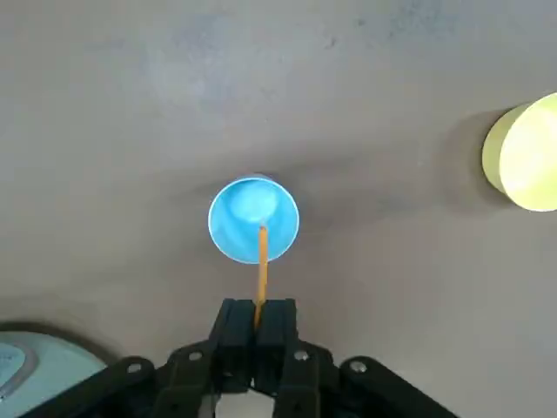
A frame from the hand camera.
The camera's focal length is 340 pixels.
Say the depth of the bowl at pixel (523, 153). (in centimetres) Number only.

37.2

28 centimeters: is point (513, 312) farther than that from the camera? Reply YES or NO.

YES

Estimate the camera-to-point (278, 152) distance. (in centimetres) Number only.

34.9

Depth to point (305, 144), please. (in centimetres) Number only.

34.9

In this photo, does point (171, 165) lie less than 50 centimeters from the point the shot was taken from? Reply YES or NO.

YES

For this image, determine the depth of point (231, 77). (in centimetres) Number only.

32.5

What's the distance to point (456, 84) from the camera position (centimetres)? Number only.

34.7

